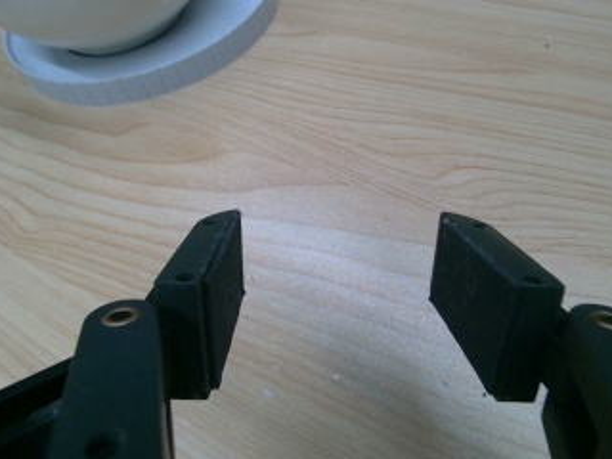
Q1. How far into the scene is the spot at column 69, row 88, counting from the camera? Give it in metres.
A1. Somewhere near 0.217 m.

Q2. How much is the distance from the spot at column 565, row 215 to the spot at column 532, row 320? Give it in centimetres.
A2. That's roughly 10.0 cm.

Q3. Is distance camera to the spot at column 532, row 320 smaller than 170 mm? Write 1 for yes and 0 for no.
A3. 1

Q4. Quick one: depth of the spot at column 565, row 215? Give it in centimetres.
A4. Close to 15.4 cm.

